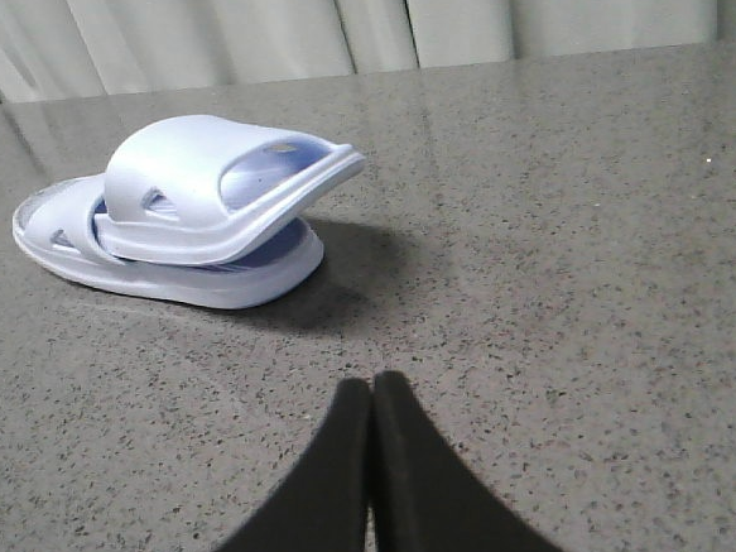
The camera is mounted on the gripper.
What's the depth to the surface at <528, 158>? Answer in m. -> 0.418 meters
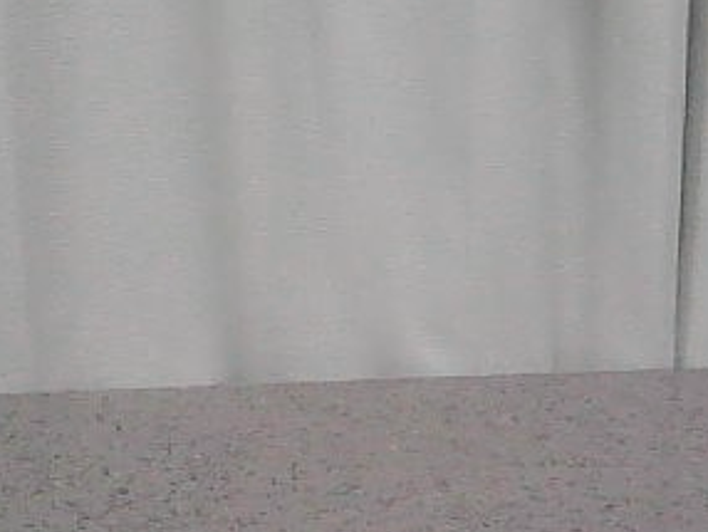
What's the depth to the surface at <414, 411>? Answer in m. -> 0.624 meters
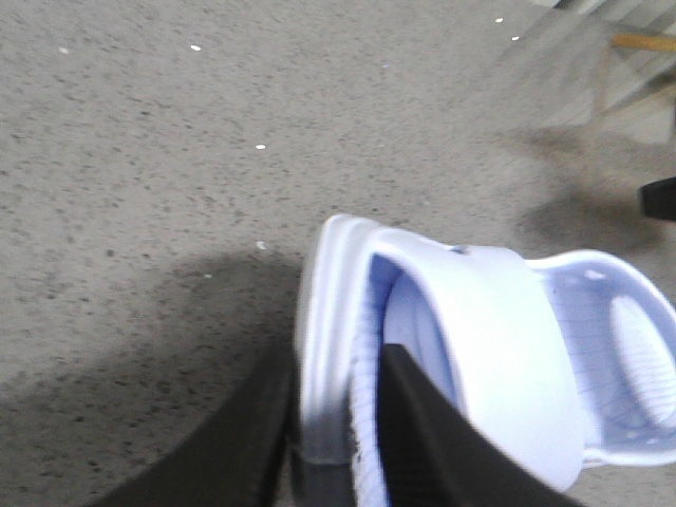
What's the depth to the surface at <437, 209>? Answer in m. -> 0.355 meters
